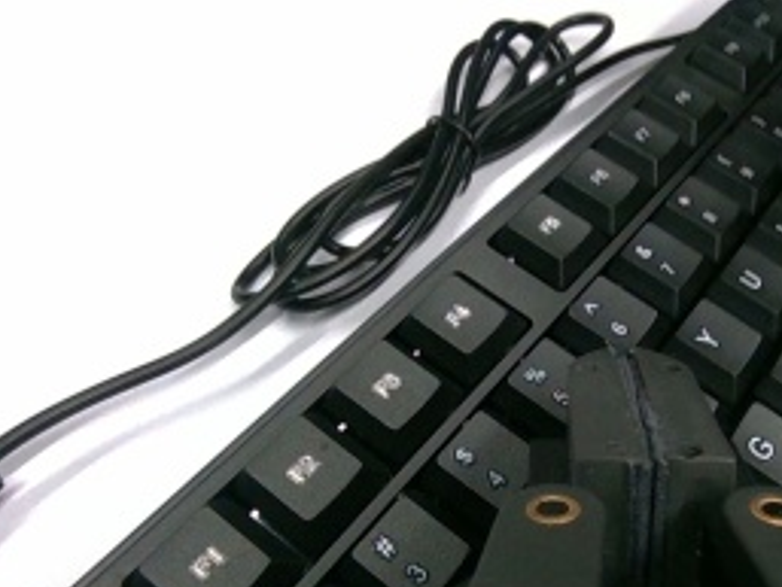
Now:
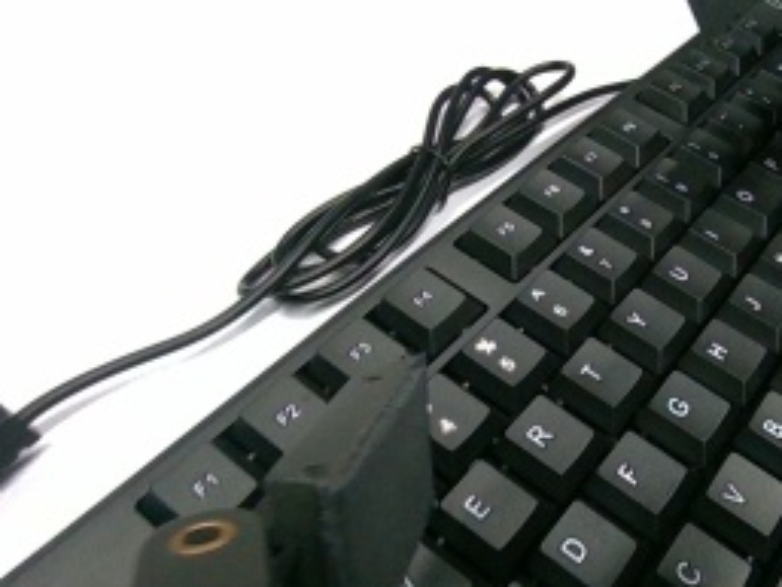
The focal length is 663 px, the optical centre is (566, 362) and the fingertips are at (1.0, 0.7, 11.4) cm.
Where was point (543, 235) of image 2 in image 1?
[592, 233]
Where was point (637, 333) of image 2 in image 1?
[709, 355]
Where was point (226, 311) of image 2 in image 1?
[223, 324]
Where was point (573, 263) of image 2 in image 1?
[630, 267]
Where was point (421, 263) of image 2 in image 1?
[452, 267]
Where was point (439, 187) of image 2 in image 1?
[464, 166]
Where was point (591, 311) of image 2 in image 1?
[654, 328]
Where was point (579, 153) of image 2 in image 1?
[628, 129]
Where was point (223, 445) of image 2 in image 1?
[225, 509]
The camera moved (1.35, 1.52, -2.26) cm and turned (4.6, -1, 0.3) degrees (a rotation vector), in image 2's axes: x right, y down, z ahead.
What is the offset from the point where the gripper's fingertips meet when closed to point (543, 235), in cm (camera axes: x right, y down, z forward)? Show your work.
Same point in image 1: (592, 233)
Lens distortion: small
Without the rotation = (592, 233) rotated by (-4.6, 1, -0.3) degrees = (603, 287)
Parallax in x = 603 − 543 = 60 px
Pixels from centre = 603 − 566 = 37 px
Depth = (focal length × move right − pixels from centre × move ahead) ÷ parallax = (663 × 1.35 − 37 × (-2.26)) ÷ 60 = (895.05 − (-83.62)) ÷ 60 = 978.67 ÷ 60 = 16.3 cm
Right of the camera = (x − centre x) × depth ÷ focal length = (543 − 566) × 16.3 ÷ 663 = -0.6 cm
Down from the camera = (y − centre y) × depth ÷ focal length = (235 − 362) × 16.3 ÷ 663 = -3.1 cm
Offset = (right, down, depth) − fingertips = (-0.6, -3.1, 16.3) − (1.0, 0.7, 11.4) = (-1.6, -3.8, 4.9) cm
Would the fingertips close on that exact spot? no
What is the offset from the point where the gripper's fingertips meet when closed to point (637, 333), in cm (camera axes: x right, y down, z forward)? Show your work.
Same point in image 1: (709, 355)
Lens distortion: small
Without the rotation = (709, 355) rotated by (-4.6, 1, -0.3) degrees = (722, 408)
Parallax in x = 722 − 637 = 85 px
Pixels from centre = 722 − 566 = 156 px
Depth = (focal length × move right − pixels from centre × move ahead) ÷ parallax = (663 × 1.35 − 156 × (-2.26)) ÷ 85 = (895.05 − (-352.56)) ÷ 85 = 1247.61 ÷ 85 = 14.7 cm
Right of the camera = (x − centre x) × depth ÷ focal length = (637 − 566) × 14.7 ÷ 663 = 1.6 cm
Down from the camera = (y − centre y) × depth ÷ focal length = (333 − 362) × 14.7 ÷ 663 = -0.6 cm
Offset = (right, down, depth) − fingertips = (1.6, -0.6, 14.7) − (1.0, 0.7, 11.4) = (0.6, -1.3, 3.3) cm
Would the fingertips close on that exact spot? no
